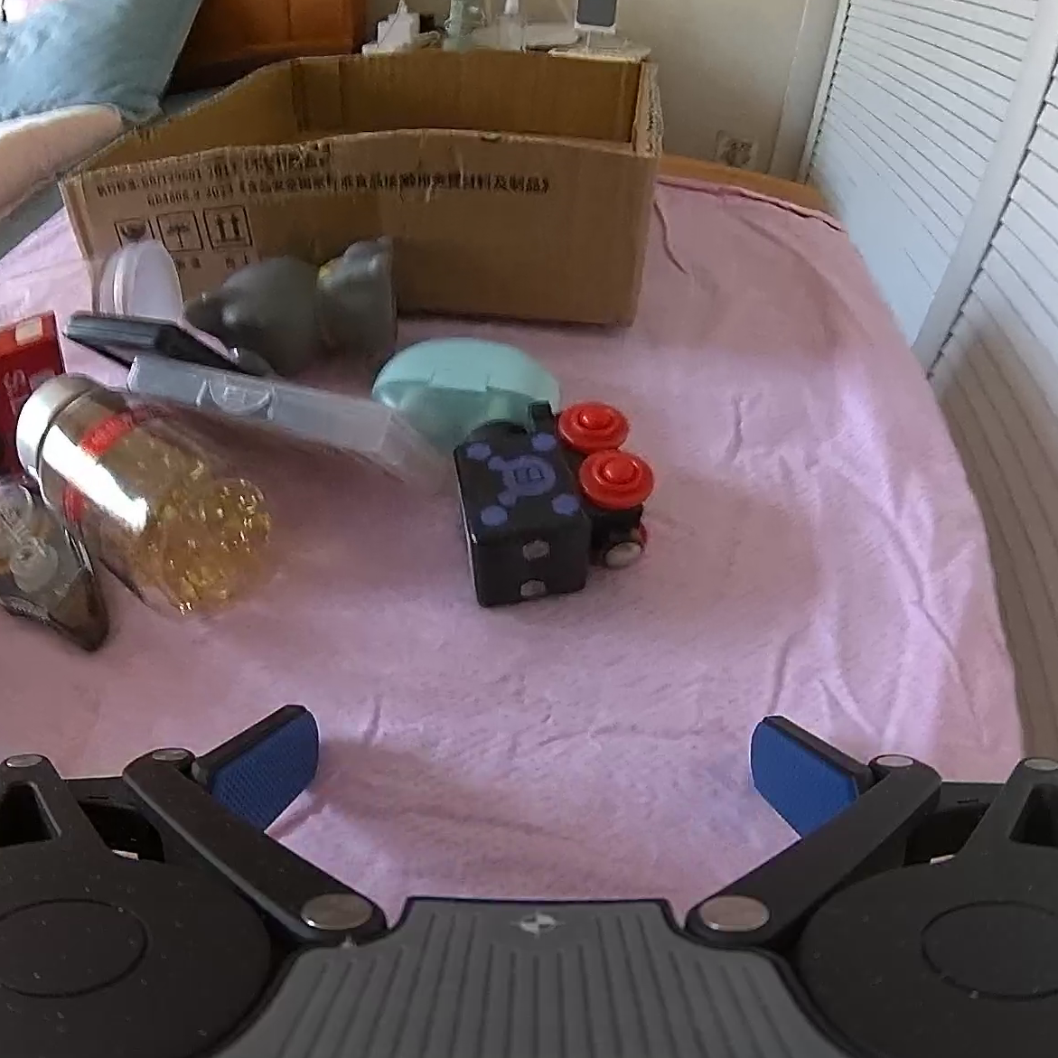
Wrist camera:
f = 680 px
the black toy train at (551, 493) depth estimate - 6 inches
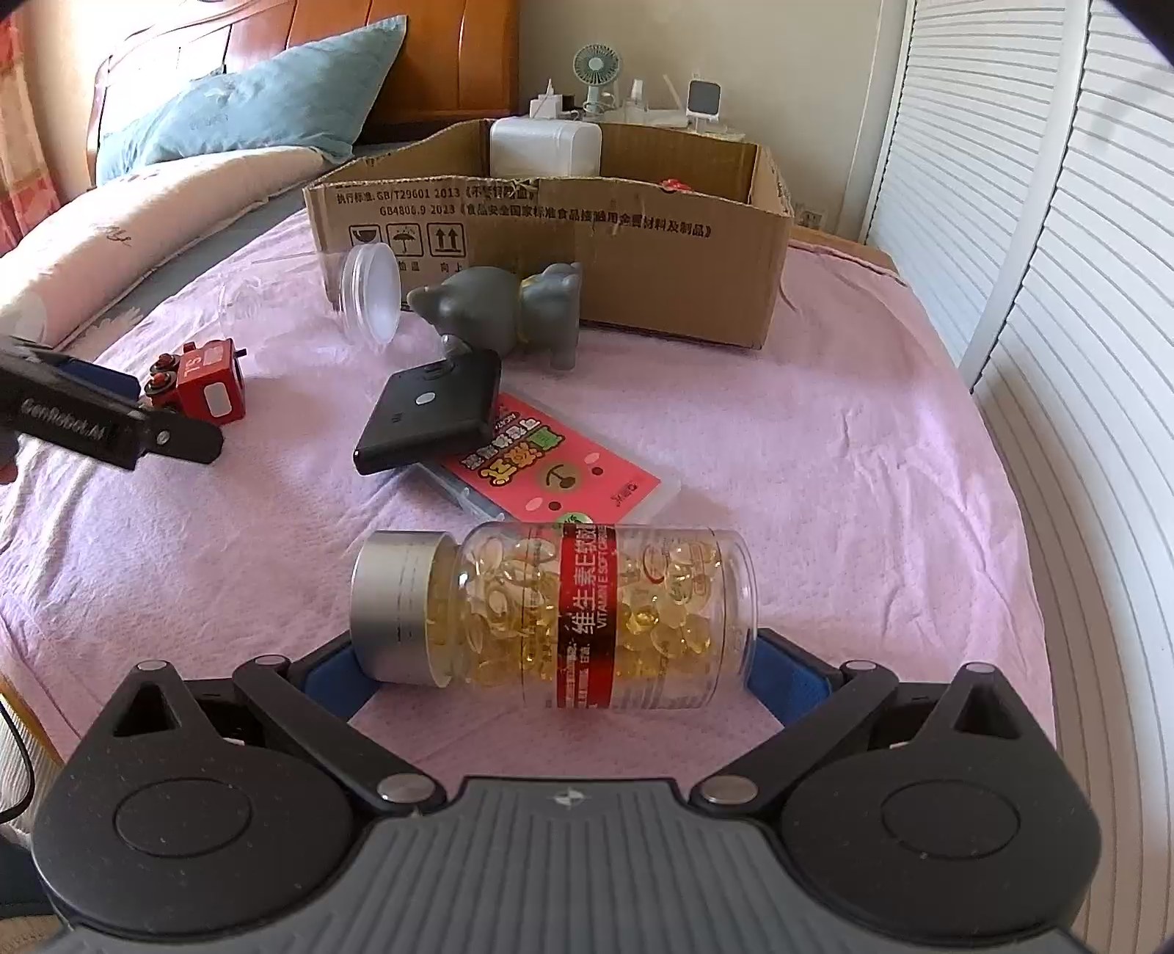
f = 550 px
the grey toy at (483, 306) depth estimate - 8 inches
